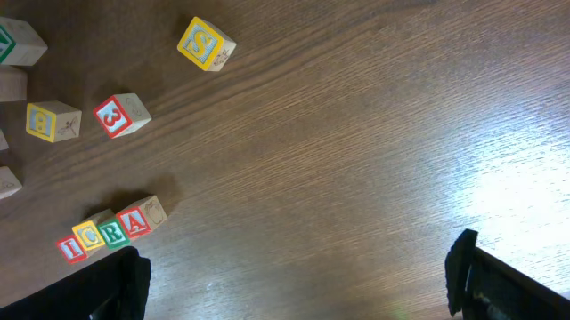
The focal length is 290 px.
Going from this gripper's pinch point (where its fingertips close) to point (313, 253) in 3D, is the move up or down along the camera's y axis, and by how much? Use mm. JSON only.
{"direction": "down", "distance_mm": 64}

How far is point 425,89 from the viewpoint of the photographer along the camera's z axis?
9.50 inches

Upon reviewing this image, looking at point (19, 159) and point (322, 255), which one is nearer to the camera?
point (322, 255)

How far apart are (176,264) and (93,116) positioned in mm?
185

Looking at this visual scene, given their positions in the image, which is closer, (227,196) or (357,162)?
(357,162)

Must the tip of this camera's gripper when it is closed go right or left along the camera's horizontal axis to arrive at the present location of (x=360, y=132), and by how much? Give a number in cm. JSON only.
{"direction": "right", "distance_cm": 7.0}

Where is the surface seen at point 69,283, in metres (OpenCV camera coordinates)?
(-0.048, 0.028, 0.065)

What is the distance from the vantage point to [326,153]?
0.884 feet

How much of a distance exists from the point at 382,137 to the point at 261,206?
13.5 centimetres

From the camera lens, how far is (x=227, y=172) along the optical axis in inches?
11.43

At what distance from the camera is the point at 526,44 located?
221mm

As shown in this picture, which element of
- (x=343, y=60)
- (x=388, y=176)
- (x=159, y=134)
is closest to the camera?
(x=343, y=60)

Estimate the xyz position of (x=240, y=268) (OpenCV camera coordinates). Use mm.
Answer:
(-46, 121, 321)

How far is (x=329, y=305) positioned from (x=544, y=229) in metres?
0.217

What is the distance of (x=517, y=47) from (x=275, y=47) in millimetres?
191

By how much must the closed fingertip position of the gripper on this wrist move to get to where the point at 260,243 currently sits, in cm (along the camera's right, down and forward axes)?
(-2.3, 5.4, 21.3)

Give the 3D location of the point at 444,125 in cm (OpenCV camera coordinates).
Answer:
(14.0, -2.9, 24.7)

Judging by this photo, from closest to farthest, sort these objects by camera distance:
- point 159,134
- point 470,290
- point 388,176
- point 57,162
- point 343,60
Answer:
point 470,290 < point 343,60 < point 388,176 < point 159,134 < point 57,162

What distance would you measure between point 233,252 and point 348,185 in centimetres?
14.6

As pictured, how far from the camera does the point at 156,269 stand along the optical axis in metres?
0.340

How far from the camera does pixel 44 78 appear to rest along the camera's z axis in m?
0.294

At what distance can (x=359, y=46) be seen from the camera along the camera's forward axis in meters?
0.240

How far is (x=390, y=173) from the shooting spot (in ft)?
0.871

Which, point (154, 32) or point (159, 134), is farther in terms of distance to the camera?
point (159, 134)

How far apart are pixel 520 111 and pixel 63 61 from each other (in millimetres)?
421

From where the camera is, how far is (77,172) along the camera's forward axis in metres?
0.319

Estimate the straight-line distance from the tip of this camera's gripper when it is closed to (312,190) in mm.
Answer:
190
